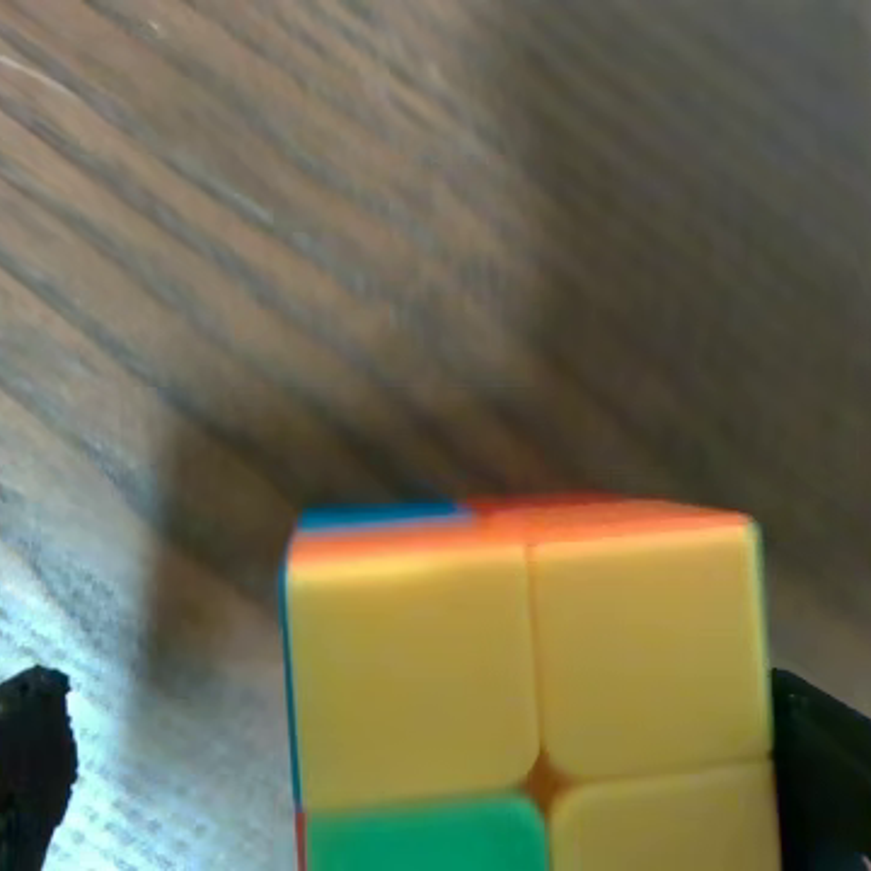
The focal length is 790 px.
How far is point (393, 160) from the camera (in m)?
0.127
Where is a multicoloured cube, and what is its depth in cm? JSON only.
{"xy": [526, 637], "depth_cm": 7.8}
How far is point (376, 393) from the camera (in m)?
0.127
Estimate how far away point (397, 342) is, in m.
0.127
